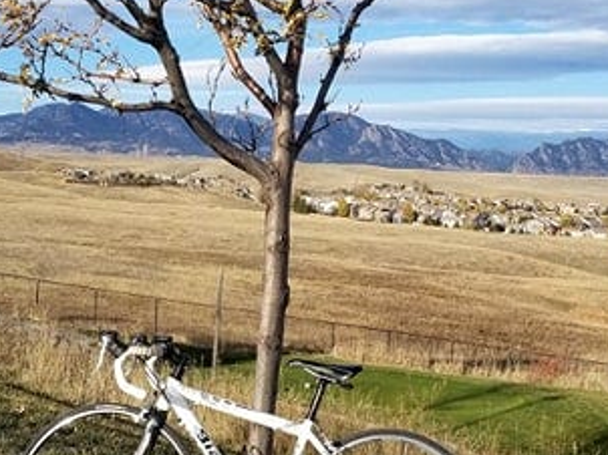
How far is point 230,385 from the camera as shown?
1975cm

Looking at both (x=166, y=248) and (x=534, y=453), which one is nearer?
(x=534, y=453)

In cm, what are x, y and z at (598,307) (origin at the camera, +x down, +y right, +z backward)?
(478, 1770, -7175)

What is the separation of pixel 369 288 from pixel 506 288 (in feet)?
33.3

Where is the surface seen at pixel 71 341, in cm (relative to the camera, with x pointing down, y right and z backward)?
(194, -395, -2077)

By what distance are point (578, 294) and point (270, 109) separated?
69588mm

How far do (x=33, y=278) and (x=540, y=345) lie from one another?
24311mm

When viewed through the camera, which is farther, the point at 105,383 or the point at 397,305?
the point at 397,305

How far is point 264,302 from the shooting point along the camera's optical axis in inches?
293

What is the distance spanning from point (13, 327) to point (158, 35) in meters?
16.8

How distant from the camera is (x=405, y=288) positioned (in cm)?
7123

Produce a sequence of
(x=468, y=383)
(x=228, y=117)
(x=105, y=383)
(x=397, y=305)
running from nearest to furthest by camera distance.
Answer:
(x=228, y=117) < (x=105, y=383) < (x=468, y=383) < (x=397, y=305)

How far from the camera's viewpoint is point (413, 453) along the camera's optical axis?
7024mm

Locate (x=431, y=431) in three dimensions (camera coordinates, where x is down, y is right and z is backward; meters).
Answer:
(3.65, 2.29, -21.51)

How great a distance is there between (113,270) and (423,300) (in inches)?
674

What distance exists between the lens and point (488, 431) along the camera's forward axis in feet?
74.8

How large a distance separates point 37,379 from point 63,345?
9.65ft

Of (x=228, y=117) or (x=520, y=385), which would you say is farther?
(x=520, y=385)

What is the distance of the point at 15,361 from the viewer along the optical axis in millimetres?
16956

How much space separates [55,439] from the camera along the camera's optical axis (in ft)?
26.4

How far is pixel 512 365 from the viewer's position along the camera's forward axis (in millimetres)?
45491

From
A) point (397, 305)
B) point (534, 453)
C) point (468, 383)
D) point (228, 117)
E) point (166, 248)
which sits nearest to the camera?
point (228, 117)

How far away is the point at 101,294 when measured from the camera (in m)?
54.0
